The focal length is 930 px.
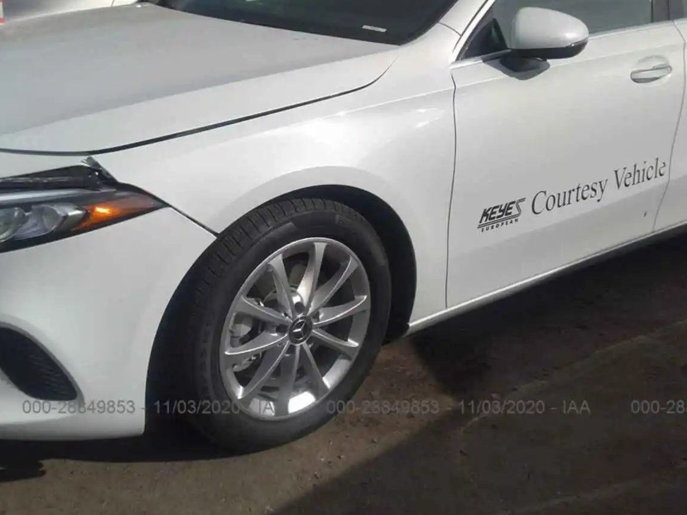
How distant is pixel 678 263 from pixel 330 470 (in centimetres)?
245

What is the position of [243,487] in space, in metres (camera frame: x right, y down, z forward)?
(-0.29, 0.65, 2.70)

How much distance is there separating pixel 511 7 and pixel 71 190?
165cm

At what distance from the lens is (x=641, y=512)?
8.91ft

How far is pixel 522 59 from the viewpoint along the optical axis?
9.94 feet

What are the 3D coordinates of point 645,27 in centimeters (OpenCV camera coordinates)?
(115, -88, 353)

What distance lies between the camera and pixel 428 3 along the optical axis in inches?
121

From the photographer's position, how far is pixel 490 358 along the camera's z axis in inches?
138

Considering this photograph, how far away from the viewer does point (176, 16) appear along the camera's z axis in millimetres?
3427

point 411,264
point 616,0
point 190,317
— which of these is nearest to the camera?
point 190,317

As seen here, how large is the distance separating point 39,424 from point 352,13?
1.73m

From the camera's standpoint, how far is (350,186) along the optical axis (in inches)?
104

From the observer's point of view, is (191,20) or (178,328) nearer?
(178,328)

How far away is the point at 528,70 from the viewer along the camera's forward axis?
120 inches

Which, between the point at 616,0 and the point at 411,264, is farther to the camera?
the point at 616,0

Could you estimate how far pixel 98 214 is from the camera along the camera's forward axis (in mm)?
2245

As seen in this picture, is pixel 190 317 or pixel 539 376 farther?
pixel 539 376

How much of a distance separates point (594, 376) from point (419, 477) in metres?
0.96

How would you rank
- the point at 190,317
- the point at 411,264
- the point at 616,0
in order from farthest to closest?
1. the point at 616,0
2. the point at 411,264
3. the point at 190,317

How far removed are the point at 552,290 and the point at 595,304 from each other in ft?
0.66

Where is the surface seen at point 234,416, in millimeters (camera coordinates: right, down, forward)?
(-310, 449, 2654)

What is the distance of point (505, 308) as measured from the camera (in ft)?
12.8

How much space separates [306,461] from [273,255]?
26.8 inches
